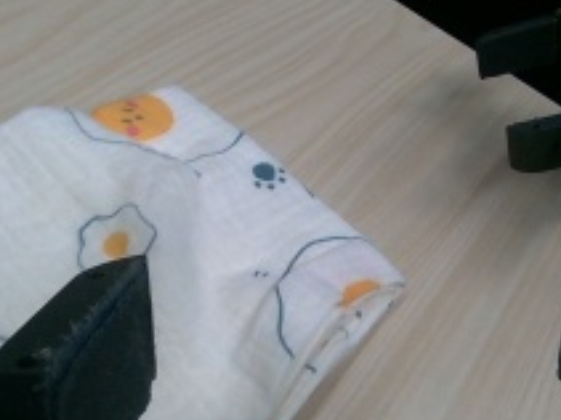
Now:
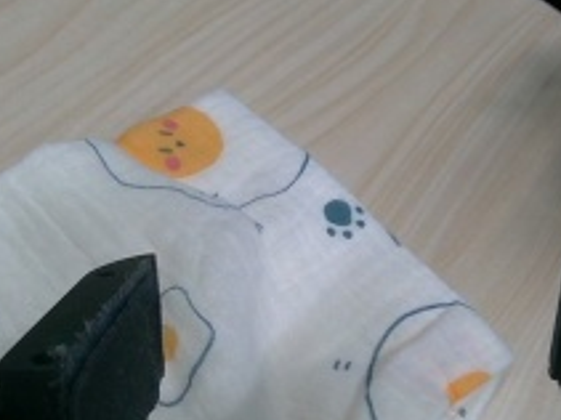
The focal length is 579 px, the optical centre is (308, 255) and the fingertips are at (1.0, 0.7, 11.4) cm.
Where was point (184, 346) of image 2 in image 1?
[133, 243]
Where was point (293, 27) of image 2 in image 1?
[238, 46]
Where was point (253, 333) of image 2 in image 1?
[189, 242]
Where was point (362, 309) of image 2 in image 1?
[280, 237]
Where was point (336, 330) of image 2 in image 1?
[257, 250]
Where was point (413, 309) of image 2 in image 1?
[321, 238]
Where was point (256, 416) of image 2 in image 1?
[190, 298]
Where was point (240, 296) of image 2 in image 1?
[179, 212]
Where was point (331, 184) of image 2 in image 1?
[259, 152]
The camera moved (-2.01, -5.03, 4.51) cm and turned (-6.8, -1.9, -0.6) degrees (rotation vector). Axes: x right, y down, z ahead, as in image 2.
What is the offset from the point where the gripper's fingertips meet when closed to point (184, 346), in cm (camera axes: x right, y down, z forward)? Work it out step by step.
Match in image 1: (133, 243)
Lens distortion: small
Without the rotation = (133, 243) rotated by (6.8, 1.9, 0.6) degrees = (153, 172)
Parallax in y = 172 − 346 = -174 px
Pixels from centre = 172 − 255 = -83 px
Depth = (focal length × move down − pixels from centre × move ahead) ÷ parallax = (579 × (-5.03) − (-83) × 4.51) ÷ (-174) = (-2912.37 − (-374.33)) ÷ (-174) = -2538.04 ÷ (-174) = 14.6 cm
Right of the camera = (x − centre x) × depth ÷ focal length = (184 − 308) × 14.6 ÷ 579 = -3.1 cm
Down from the camera = (y − centre y) × depth ÷ focal length = (346 − 255) × 14.6 ÷ 579 = 2.3 cm
Offset = (right, down, depth) − fingertips = (-3.1, 2.3, 14.6) − (1.0, 0.7, 11.4) = (-4.1, 1.6, 3.2) cm
Between the fingers? no
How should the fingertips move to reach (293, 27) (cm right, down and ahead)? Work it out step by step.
Match in image 1: (238, 46)
Lens distortion: small
Without the rotation = (238, 46) rotated by (6.8, 1.9, 0.6) degrees = (257, -35)
Parallax in y = -35 − 27 = -62 px
Pixels from centre = -35 − 255 = -290 px
Depth = (focal length × move down − pixels from centre × move ahead) ÷ parallax = (579 × (-5.03) − (-290) × 4.51) ÷ (-62) = (-2912.37 − (-1307.9)) ÷ (-62) = -1604.47 ÷ (-62) = 25.9 cm
Right of the camera = (x − centre x) × depth ÷ focal length = (293 − 308) × 25.9 ÷ 579 = -0.7 cm
Down from the camera = (y − centre y) × depth ÷ focal length = (27 − 255) × 25.9 ÷ 579 = -10.2 cm
Offset = (right, down, depth) − fingertips = (-0.7, -10.2, 25.9) − (1.0, 0.7, 11.4) = (-1.7, -10.9, 14.5) cm
Between the fingers? no
